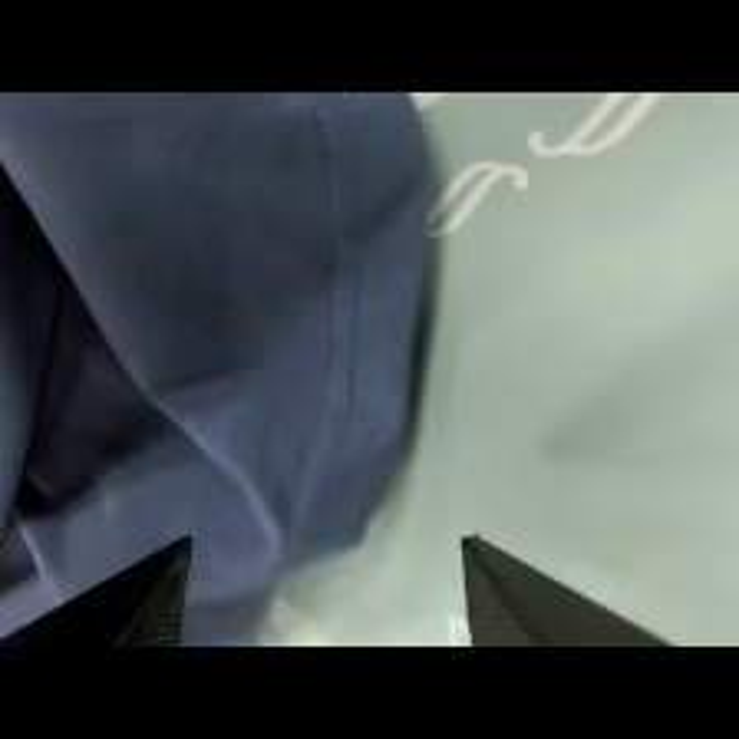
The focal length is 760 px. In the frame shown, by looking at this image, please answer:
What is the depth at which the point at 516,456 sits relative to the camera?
0.540 ft

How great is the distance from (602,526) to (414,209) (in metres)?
0.08

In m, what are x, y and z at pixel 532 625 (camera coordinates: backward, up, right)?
(-0.151, -0.043, 0.042)

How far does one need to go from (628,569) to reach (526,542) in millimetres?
22

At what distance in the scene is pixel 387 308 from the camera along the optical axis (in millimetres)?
168

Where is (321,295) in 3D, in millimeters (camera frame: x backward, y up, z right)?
(-173, 27, 0)

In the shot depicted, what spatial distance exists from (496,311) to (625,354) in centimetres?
2.7

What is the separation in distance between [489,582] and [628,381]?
57 mm

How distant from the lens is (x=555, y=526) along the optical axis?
164mm

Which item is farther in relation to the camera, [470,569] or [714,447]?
[470,569]

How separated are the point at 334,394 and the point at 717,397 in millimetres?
81

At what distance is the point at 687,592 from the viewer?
151 mm

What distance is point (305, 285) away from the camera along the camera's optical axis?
0.569 feet

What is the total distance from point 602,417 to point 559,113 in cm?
5.8

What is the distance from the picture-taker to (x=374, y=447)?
183mm

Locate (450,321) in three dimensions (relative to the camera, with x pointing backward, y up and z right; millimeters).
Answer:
(-163, 19, 28)

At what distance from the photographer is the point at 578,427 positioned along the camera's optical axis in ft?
0.50

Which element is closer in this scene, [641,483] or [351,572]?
[641,483]

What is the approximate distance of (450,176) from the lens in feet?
0.50

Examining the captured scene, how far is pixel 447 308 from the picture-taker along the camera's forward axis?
0.533 ft

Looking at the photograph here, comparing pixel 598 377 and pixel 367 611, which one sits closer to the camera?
pixel 598 377
